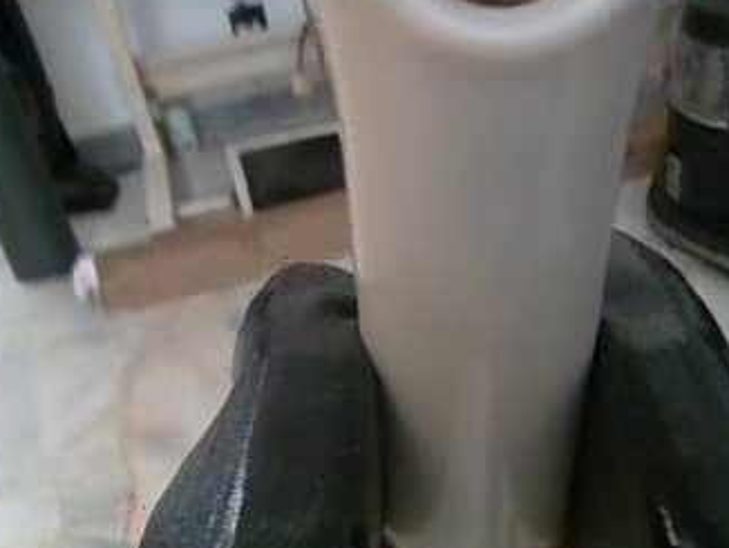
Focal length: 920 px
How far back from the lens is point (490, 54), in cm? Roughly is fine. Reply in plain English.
Point (490, 54) is at a depth of 6cm.
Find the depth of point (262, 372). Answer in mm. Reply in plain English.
In this image, the depth of point (262, 372) is roughly 74mm.
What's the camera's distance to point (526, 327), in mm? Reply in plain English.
Looking through the camera, point (526, 327) is about 70mm away.
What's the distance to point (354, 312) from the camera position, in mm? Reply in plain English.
Seen from the camera, point (354, 312) lies at a depth of 80mm.
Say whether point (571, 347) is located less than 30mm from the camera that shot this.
no
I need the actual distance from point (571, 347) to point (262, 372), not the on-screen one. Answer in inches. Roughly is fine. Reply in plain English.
The 3D distance between point (571, 347) and point (262, 372) comes to 1in.
